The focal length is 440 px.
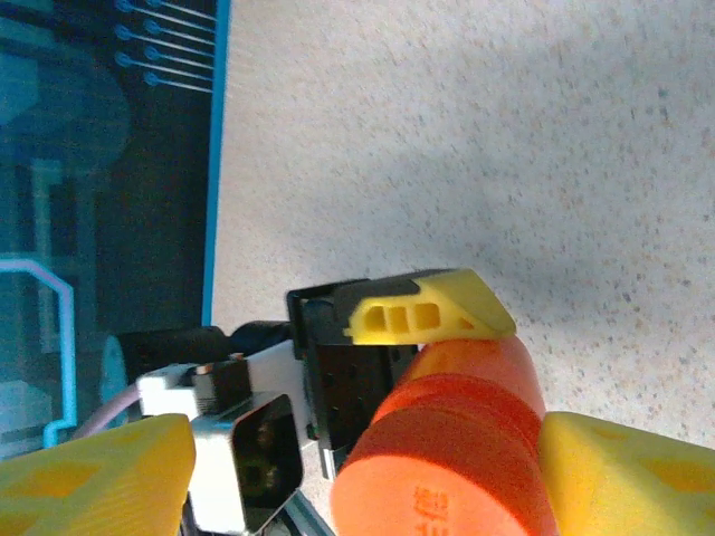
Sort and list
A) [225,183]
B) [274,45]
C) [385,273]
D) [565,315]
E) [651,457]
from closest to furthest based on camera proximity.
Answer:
[651,457] < [565,315] < [385,273] < [274,45] < [225,183]

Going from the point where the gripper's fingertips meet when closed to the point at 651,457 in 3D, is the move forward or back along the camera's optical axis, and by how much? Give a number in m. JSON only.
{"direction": "back", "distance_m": 0.023}

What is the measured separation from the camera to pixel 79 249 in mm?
673

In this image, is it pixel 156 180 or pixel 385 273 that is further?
pixel 156 180

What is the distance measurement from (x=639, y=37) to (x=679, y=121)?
5.1cm

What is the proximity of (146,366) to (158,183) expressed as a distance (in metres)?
0.559

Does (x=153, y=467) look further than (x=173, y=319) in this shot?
No

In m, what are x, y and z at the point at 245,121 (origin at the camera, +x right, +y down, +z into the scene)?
(-0.160, -0.213, 0.614)

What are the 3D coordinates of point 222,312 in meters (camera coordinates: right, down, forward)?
(-0.221, 0.064, 0.710)

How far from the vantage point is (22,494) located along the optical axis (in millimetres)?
64

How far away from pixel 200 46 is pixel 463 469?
785 mm

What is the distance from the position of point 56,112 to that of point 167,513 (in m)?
0.712

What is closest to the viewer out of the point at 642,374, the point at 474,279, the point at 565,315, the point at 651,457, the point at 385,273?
the point at 651,457

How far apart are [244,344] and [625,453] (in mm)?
230

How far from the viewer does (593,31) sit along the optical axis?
9.57 inches

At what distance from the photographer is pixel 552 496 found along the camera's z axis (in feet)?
0.291

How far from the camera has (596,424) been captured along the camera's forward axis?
82mm

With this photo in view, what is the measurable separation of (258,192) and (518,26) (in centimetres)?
39.3

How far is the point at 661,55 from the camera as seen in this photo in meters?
0.218

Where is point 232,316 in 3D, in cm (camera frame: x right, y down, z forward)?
(-19.5, 6.8, 67.7)

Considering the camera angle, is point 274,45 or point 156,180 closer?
point 274,45

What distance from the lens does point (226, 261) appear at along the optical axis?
689 mm

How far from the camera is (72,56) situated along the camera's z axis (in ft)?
1.984

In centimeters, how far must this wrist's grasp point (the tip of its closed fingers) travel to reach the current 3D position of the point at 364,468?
1.1

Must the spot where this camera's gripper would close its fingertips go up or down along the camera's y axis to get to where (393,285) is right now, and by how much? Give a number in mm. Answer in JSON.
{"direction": "up", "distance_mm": 29}

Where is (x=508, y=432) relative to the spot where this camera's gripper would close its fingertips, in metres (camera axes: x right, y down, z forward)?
(0.032, 0.001, 0.005)

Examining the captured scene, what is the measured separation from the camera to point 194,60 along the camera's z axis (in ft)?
2.301
